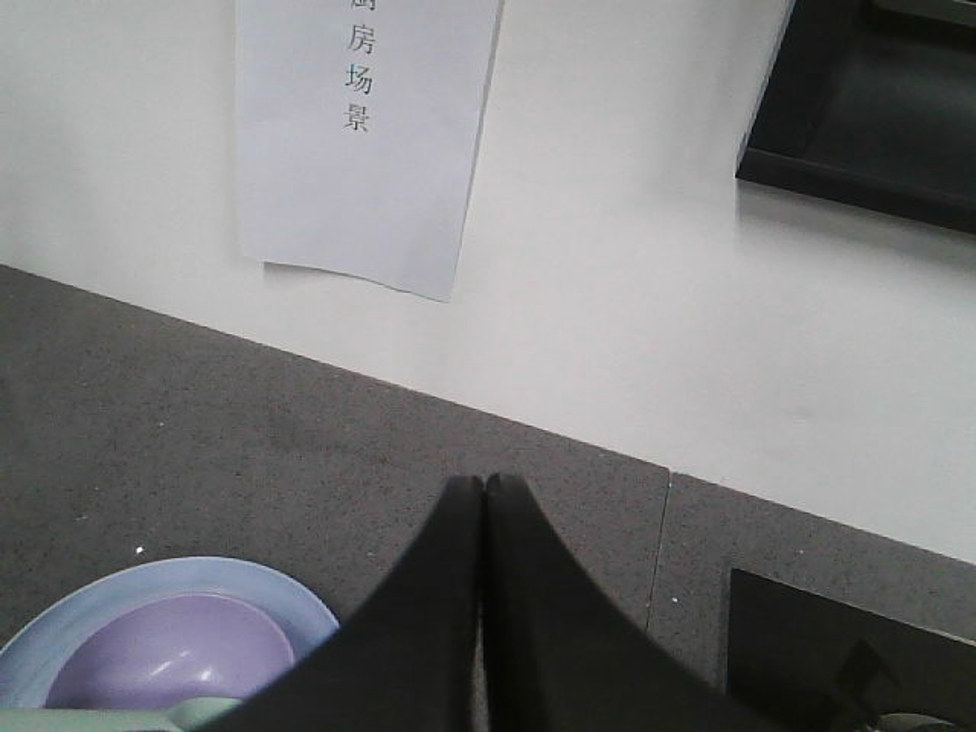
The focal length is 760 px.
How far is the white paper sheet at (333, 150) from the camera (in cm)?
68.0
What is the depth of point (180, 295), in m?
0.816
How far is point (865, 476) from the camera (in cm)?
67.7
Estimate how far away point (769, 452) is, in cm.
69.4
